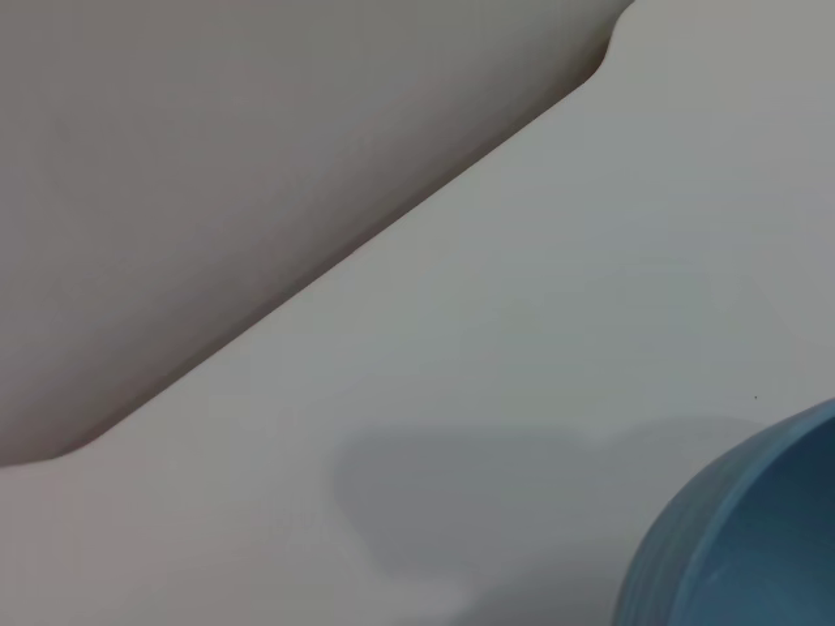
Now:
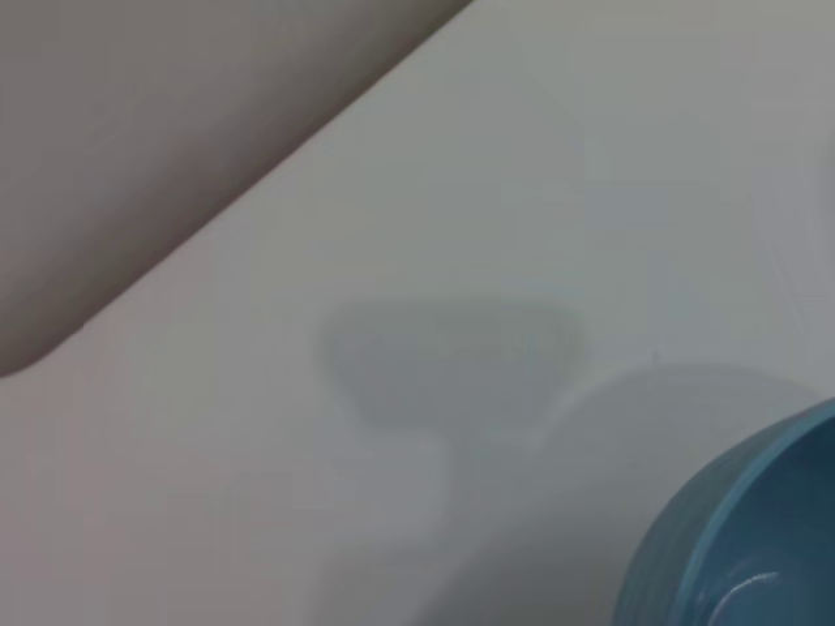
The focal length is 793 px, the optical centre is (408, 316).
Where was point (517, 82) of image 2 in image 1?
[571, 199]
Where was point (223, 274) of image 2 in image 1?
[277, 366]
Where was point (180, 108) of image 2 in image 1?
[250, 207]
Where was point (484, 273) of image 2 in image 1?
[537, 378]
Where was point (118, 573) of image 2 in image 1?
out of view
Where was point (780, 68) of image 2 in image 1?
[832, 197]
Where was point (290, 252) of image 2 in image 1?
[343, 348]
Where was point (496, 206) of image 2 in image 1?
[549, 314]
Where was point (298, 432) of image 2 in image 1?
[341, 529]
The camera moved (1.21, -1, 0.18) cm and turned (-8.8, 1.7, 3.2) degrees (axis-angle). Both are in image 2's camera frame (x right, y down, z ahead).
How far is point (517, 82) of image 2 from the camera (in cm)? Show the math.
Match in image 1: (571, 199)
Lens distortion: small
Corrected for the turn = (571, 199) rotated by (8.8, -1.7, -3.2) degrees = (542, 63)
Disparity in x = 542 − 517 = 25 px
Pixels from centre = 542 − 408 = 134 px
Depth = (focal length × move right − pixels from centre × move ahead) / disparity = (793 × 1.21 − 134 × 0.18) / 25 = (959.53 − 24.12) / 25 = 935.41 / 25 = 37.4 cm
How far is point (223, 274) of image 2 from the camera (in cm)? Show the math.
Match in image 1: (277, 366)
Lens distortion: small
Corrected for the turn = (277, 366) rotated by (8.8, -1.7, -3.2) degrees = (252, 252)
Disparity in x = 252 − 223 = 29 px
Pixels from centre = 252 − 408 = -156 px
Depth = (focal length × move right − pixels from centre × move ahead) / disparity = (793 × 1.21 − (-156) × 0.18) / 29 = (959.53 − (-28.08)) / 29 = 987.61 / 29 = 34.1 cm
